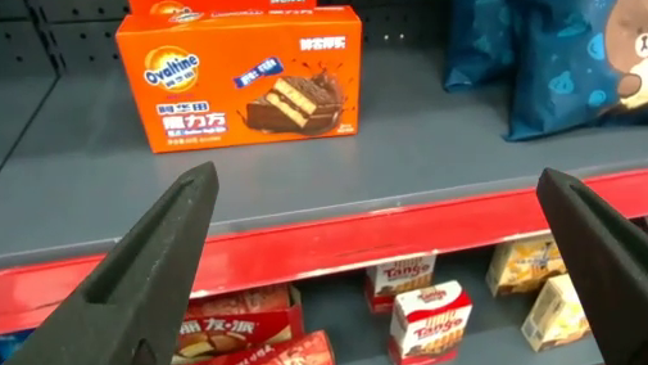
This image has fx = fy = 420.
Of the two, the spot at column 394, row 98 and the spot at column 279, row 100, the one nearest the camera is the spot at column 279, row 100.
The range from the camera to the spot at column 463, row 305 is 22 in.
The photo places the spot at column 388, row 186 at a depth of 13 in.
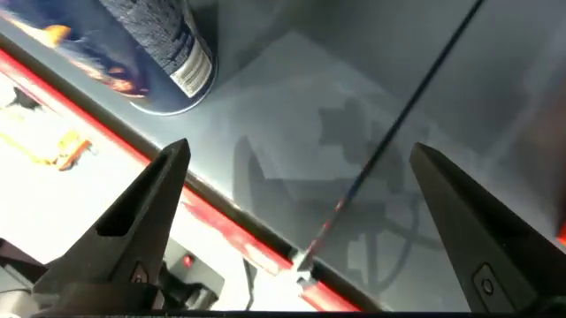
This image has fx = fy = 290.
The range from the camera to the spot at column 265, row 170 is 8 in.
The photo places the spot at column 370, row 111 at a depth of 8 in.
